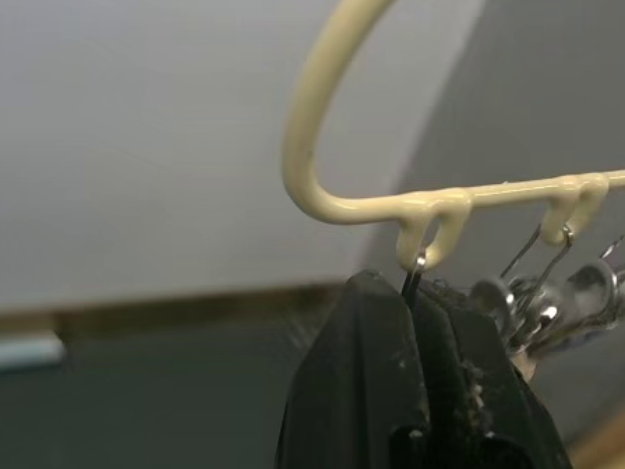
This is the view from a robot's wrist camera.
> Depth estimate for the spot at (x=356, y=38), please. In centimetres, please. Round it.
8 cm.
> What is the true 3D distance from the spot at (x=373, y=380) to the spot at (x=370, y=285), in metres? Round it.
0.02 m.
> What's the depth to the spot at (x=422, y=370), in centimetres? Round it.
7 cm.
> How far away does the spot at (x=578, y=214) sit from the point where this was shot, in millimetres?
123 mm.
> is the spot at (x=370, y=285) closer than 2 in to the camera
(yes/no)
No.
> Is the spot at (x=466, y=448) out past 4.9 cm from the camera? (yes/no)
Yes.
